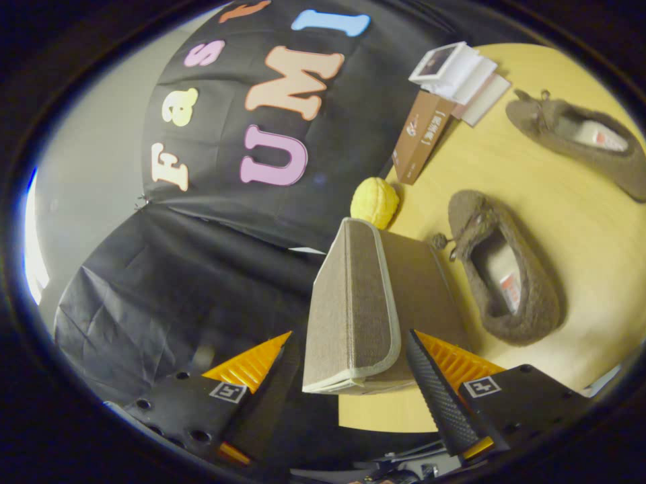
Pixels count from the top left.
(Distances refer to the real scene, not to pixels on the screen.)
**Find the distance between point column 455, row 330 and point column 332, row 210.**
~0.949 m

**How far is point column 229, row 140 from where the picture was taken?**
Roughly 0.910 m from the viewpoint.

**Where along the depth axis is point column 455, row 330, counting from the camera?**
Depth: 0.216 m.

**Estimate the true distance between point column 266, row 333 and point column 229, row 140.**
Roughly 1.012 m in a straight line.

